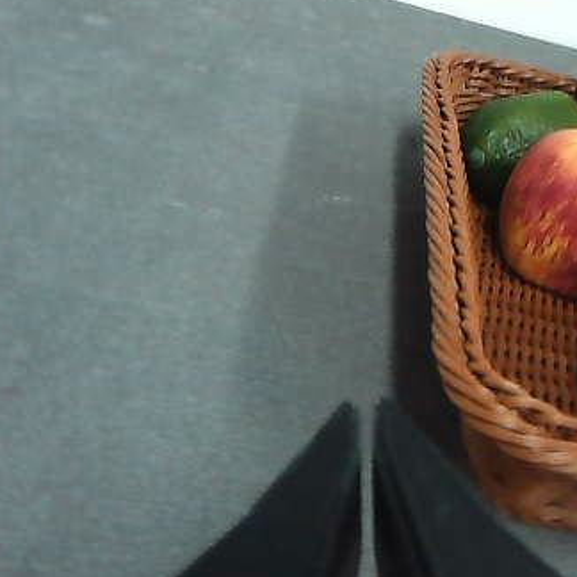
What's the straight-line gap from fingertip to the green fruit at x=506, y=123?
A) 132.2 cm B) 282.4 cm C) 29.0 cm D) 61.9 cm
C
